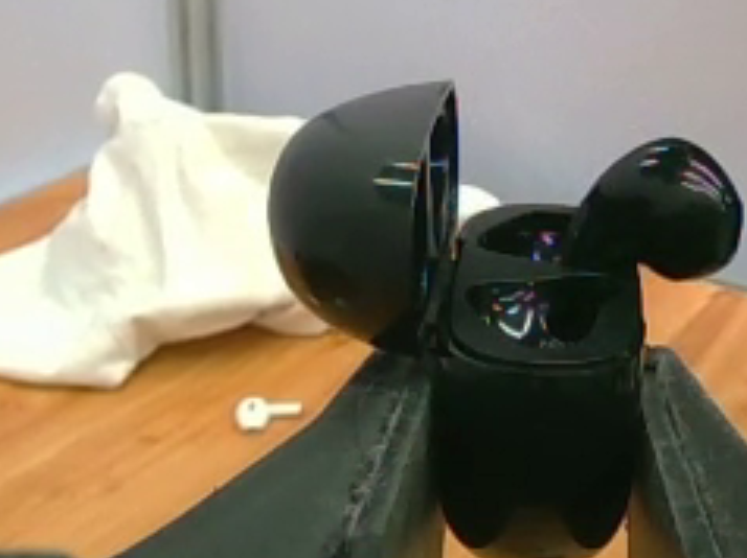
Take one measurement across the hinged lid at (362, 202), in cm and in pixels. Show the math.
Real span: about 2.5 cm
Edges: (362, 98), (362, 340)
Apparent span = 340 - 98 = 242 px
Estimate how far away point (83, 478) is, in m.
0.537
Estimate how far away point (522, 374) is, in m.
0.111
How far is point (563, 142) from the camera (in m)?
0.879
